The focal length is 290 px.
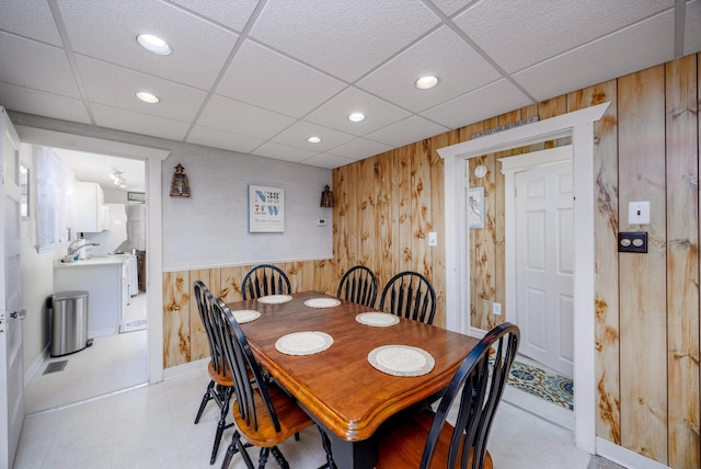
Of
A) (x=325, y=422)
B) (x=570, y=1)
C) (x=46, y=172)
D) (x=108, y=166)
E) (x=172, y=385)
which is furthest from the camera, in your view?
(x=108, y=166)

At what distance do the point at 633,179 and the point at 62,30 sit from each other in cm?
290

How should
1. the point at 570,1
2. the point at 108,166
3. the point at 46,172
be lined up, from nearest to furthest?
the point at 570,1, the point at 46,172, the point at 108,166

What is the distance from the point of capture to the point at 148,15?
1152mm

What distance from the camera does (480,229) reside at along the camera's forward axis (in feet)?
11.4

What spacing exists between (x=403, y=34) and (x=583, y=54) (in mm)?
938

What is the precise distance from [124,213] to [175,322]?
5.31m

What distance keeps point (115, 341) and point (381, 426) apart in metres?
3.90

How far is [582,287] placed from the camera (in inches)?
71.5

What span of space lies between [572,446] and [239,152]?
3703 millimetres

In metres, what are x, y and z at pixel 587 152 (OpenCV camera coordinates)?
(1.46, -0.50, 1.78)

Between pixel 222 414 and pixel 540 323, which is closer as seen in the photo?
pixel 222 414

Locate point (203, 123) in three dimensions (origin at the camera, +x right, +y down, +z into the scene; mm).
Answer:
(-1185, -894, 2330)

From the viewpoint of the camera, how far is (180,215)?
111 inches

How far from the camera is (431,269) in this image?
2756 mm

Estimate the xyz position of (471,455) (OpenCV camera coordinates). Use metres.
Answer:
(0.49, 0.89, 1.17)

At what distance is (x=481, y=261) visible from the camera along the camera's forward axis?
3479 millimetres

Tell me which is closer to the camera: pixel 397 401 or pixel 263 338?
pixel 397 401

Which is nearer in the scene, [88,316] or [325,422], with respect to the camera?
[325,422]

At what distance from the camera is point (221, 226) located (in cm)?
308

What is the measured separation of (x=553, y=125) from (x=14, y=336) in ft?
12.0

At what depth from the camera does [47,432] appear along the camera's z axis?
77.0 inches

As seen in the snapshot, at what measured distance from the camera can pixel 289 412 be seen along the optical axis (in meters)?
1.44
